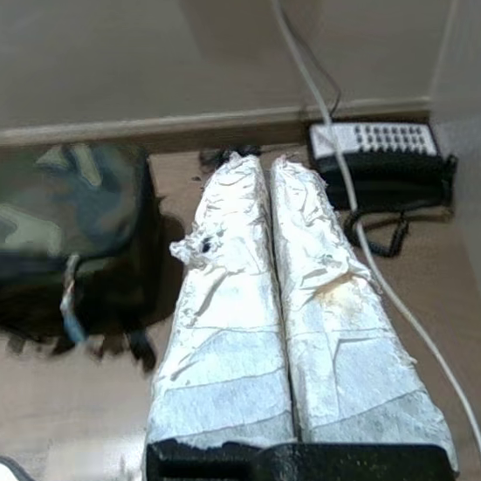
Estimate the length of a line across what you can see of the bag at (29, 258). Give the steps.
Physical span ≈ 26.8 cm
Opposite edges: (24, 338), (38, 148)
Span in pixels = √((38 - 24)² + (338 - 148)²) = 191 px
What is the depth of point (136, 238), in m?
0.700
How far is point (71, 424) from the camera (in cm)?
72.9
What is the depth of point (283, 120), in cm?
95.5
